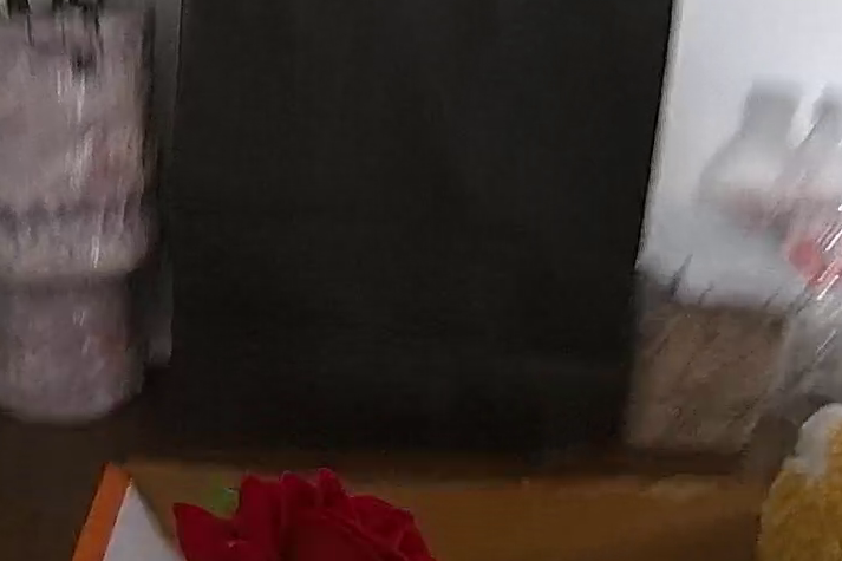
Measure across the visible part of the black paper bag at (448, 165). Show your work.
Real size ≈ 25.1 cm
Edge pixels: (172, 140), (648, 183)
Size in pixels = √((648 - 172)² + (183 - 140)²) = 478 px
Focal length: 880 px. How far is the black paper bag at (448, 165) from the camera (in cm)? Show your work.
Depth = focal length × real size / size in pixels = 880 × 25.1 / 478 = 46.2 cm
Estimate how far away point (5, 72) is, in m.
0.409
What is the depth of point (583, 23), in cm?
40.2
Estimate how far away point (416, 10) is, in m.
0.414
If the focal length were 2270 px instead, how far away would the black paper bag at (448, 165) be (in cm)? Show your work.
Depth = focal length × real size / size in pixels = 2270 × 25.1 / 478 = 119.2 cm
